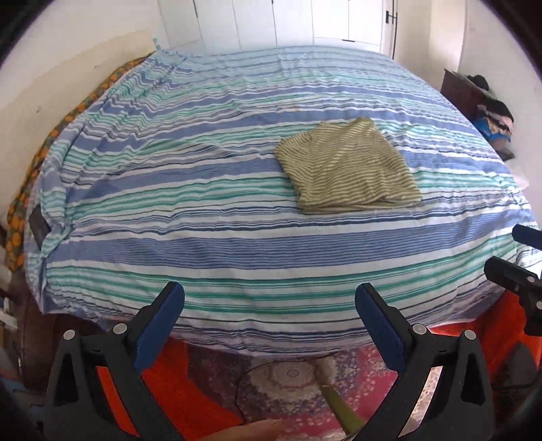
Operator: How far away from the viewer does point (377, 275) sit (inches)?
Robot: 10.0
Operator: the depth at point (263, 204) (inches)?
Robot: 13.6
Operator: Can you tell how far point (245, 324) is from the camera (inches)?
Robot: 10.0
Operator: Guess how far point (270, 70) is from the lens. Give it in inches.
Robot: 31.8
Operator: Please verify whether the lens is less than 7 in from point (374, 184).
Robot: no
Operator: How much distance separates the camera from point (313, 272) (inches)?
Robot: 10.7
Operator: please estimate depth for point (272, 159)
Give it in inches.
Robot: 16.5
